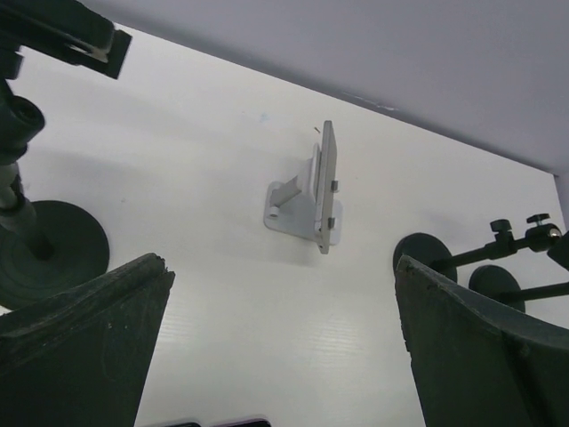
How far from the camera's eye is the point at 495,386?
0.236 ft

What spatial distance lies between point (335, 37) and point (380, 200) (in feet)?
0.789

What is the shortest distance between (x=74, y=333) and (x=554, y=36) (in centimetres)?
63.9

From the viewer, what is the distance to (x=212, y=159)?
19.33 inches

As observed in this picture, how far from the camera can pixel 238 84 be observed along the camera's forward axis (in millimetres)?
547

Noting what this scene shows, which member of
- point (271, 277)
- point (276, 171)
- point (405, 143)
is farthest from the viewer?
point (405, 143)

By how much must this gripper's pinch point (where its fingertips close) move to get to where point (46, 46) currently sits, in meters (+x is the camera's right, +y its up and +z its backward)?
(-0.103, 0.092, -0.022)

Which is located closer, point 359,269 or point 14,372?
point 14,372

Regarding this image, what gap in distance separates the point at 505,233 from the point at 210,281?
0.349 m

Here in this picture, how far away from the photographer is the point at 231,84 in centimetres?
54.2

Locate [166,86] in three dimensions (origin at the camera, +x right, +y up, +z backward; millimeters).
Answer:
(-151, 163, -499)

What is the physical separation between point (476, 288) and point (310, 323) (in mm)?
295

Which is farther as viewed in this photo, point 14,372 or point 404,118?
point 404,118

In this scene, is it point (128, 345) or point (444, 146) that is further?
point (444, 146)

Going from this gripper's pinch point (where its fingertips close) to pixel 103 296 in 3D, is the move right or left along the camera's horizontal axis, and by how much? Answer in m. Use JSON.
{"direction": "left", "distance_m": 0.045}

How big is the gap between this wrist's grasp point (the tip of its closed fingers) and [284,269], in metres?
0.335

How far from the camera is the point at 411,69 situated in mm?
574

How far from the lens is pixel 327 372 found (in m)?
0.459

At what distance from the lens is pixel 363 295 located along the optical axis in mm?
515

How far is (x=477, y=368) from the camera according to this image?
7.9cm

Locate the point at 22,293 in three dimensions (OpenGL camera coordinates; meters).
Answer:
(-0.239, -0.073, -0.352)

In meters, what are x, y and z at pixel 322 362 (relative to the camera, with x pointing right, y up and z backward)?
(0.046, -0.179, -0.461)

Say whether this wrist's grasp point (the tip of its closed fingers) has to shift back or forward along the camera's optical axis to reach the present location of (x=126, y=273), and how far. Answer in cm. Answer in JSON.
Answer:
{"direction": "back", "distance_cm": 3.1}

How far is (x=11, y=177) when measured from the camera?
0.210 metres

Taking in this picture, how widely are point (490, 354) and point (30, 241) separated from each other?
13.86 inches

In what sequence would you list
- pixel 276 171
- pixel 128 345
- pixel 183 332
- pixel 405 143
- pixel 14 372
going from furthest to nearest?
pixel 405 143
pixel 276 171
pixel 183 332
pixel 128 345
pixel 14 372

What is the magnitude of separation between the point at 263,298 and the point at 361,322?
139mm
